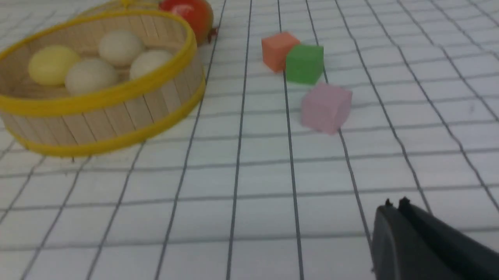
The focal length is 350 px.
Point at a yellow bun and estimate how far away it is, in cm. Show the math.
Pixel: (52, 60)
Edges: (38, 83), (64, 46)
Apparent size = sqrt((64 - 38)^2 + (83 - 46)^2) = 45 px
Physical size: about 5.3 cm
Depth = focal length * physical size / apparent size = 350 * 5.3 / 45 = 41.2 cm
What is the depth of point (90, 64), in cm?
36.6
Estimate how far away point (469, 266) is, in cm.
7.6
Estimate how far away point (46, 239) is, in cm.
27.8
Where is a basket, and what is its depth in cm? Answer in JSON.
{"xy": [64, 125], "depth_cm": 32.0}
